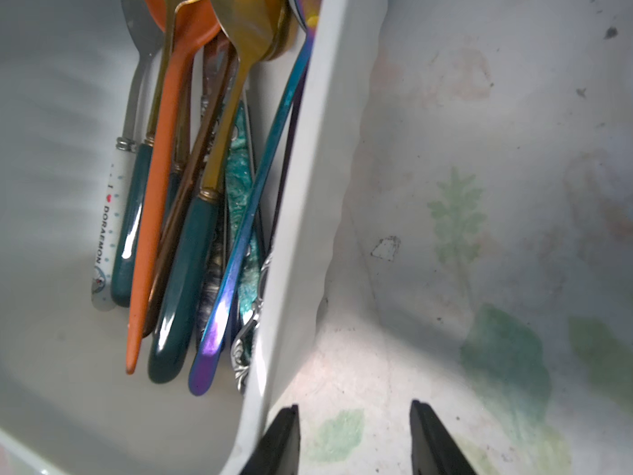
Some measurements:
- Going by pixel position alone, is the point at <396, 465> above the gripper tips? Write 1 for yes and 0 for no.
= 0
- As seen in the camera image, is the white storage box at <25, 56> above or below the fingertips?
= above
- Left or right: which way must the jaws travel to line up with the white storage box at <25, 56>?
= left
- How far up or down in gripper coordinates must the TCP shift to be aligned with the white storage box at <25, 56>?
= 3.8 in up
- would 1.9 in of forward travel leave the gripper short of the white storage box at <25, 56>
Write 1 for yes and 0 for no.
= 1
